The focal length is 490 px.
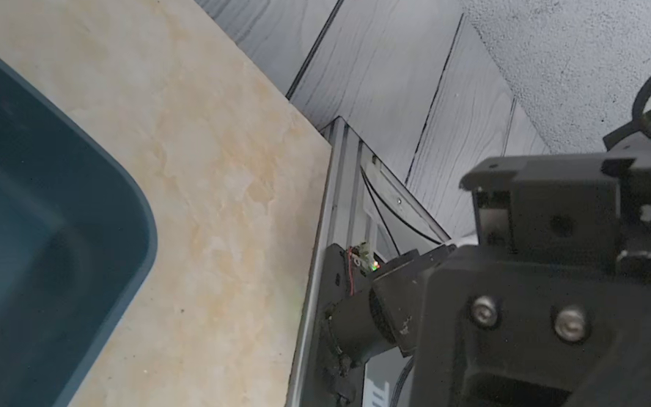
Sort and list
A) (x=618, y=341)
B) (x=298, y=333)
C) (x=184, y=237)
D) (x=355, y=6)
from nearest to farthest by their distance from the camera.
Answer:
(x=618, y=341)
(x=184, y=237)
(x=298, y=333)
(x=355, y=6)

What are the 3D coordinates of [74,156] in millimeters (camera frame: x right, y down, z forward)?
(-148, -22, 335)

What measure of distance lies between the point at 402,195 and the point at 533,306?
0.651 m

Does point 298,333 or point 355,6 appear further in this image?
point 355,6

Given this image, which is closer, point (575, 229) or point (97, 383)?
point (575, 229)

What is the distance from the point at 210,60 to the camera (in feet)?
1.820

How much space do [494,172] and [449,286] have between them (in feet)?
0.101

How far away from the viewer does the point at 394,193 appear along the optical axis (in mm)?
733

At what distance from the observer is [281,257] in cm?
49.7

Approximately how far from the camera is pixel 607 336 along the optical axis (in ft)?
0.298

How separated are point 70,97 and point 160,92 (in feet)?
0.276

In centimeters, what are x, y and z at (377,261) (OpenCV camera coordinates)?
(6.9, 7.2, 62.2)

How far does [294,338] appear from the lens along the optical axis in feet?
1.506

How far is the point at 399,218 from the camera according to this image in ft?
2.343

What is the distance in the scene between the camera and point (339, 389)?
446 millimetres

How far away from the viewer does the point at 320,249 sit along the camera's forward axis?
1.773ft

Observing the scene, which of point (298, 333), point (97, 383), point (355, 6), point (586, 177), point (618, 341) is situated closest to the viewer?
point (618, 341)

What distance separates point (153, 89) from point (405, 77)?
0.363m

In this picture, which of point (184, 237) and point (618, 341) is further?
point (184, 237)

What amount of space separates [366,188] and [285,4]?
22.4cm

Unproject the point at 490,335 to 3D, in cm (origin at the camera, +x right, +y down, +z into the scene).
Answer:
(3.9, 2.9, 10.9)

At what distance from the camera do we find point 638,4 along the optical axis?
2.151 ft

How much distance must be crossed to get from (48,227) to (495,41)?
61.6cm
